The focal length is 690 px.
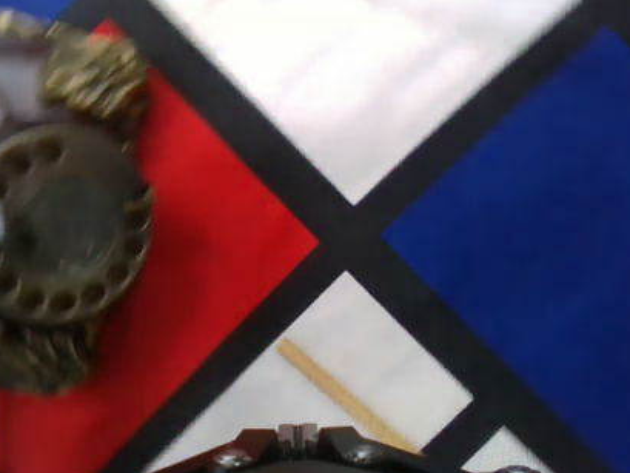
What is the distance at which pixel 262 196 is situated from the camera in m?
0.377

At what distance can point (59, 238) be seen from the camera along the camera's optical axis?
29.8 cm

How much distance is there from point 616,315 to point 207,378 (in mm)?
222

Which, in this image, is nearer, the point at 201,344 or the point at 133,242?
the point at 133,242

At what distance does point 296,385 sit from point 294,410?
14mm

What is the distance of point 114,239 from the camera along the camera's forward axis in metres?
0.314

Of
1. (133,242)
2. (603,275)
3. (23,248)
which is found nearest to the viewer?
(23,248)

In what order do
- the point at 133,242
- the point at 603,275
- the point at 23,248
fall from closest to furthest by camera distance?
the point at 23,248 < the point at 133,242 < the point at 603,275

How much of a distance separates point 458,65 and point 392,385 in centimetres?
17.5

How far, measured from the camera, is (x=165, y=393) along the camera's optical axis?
384 mm

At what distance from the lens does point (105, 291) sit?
0.317 meters

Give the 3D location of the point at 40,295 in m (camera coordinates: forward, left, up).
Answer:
(0.300, 0.118, -0.025)

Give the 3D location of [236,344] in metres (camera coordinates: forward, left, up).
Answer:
(0.380, 0.043, -0.059)

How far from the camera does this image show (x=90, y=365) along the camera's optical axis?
36.7 centimetres

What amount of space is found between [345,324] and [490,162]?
4.56 inches

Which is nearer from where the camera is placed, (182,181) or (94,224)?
(94,224)

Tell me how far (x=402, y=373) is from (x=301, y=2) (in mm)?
207

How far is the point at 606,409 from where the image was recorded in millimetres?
370

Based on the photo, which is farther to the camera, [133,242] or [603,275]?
[603,275]

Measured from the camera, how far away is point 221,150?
378 millimetres

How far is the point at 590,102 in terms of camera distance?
0.366 meters

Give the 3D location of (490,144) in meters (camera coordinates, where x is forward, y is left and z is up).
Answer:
(0.370, -0.093, 0.049)

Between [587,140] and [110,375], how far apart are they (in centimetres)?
28.7
